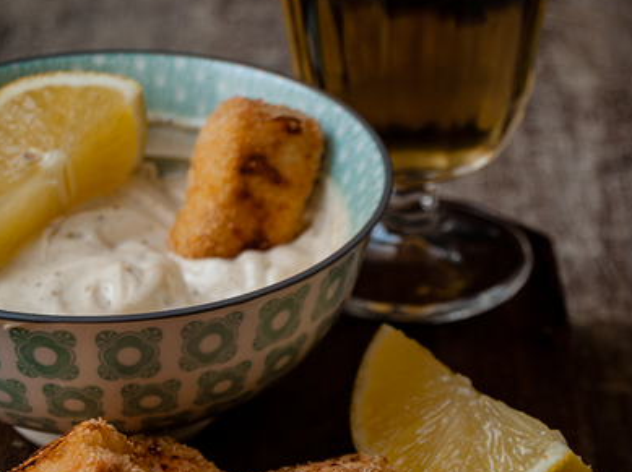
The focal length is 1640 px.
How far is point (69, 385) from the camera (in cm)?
34.5
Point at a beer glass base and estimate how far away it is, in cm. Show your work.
Pixel: (441, 265)
Opposite edges: (354, 286), (530, 245)
Span in the image = sqrt((530 - 354)^2 + (286 - 245)^2) = 181 px
Real span: about 5.0 cm
Depth = focal length * real span / span in the image = 1640 * 5.0 / 181 = 45.3 cm
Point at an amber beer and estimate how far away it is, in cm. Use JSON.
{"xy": [418, 5], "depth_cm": 41.2}
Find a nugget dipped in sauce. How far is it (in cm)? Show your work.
Pixel: (247, 180)
Opposite edges: (197, 258), (294, 109)
Span in the image = sqrt((294 - 197)^2 + (258 - 109)^2) = 178 px
Real span: about 4.3 cm
Depth = focal length * real span / span in the image = 1640 * 4.3 / 178 = 39.6 cm
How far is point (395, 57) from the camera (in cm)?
42.1
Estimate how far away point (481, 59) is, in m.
0.42
